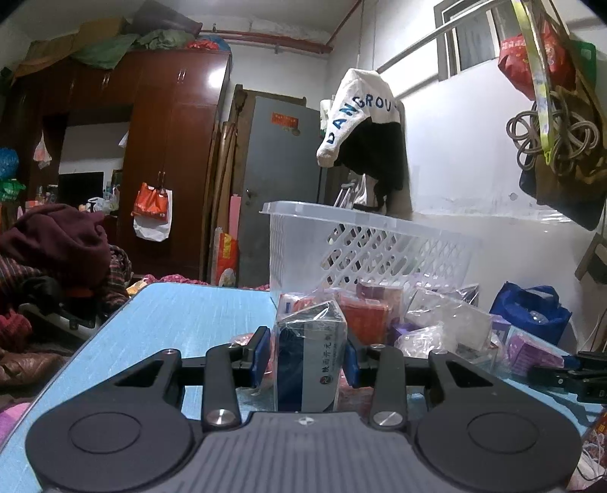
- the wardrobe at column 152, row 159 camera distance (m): 2.0
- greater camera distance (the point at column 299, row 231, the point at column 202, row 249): point at column 202, row 249
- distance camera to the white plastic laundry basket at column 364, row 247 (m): 0.3
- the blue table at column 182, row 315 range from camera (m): 0.3
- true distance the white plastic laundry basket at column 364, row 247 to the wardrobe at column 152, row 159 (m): 2.4
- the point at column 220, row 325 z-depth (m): 0.3
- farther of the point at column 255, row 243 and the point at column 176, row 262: point at column 255, row 243
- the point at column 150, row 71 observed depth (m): 1.8
